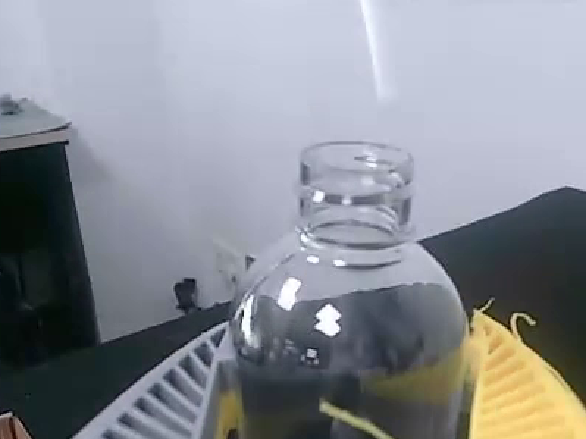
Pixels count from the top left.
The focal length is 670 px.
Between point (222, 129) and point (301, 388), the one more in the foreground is point (301, 388).
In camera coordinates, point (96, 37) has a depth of 160 cm.
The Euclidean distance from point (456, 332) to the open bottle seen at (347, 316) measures 2 cm.
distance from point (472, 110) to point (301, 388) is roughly 84 cm
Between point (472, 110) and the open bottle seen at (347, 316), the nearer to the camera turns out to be the open bottle seen at (347, 316).
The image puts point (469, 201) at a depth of 94 cm.
